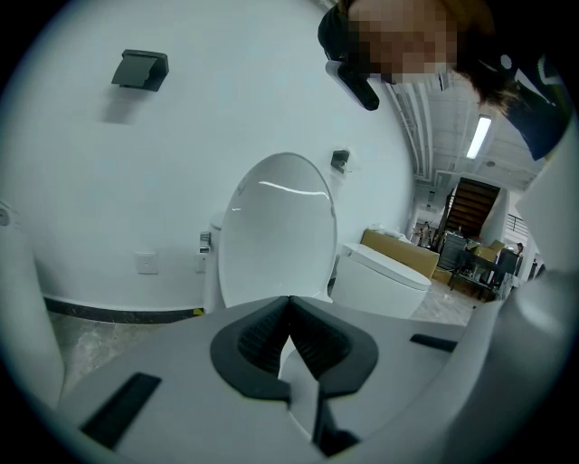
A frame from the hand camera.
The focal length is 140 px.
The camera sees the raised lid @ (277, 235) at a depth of 35 centimetres.
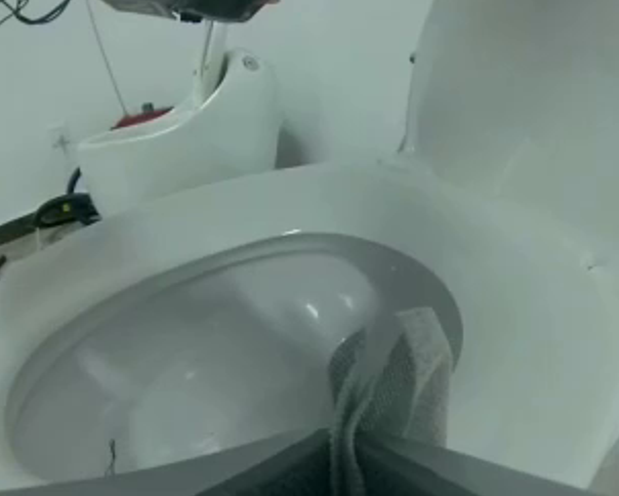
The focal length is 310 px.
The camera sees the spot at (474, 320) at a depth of 18 centimetres.
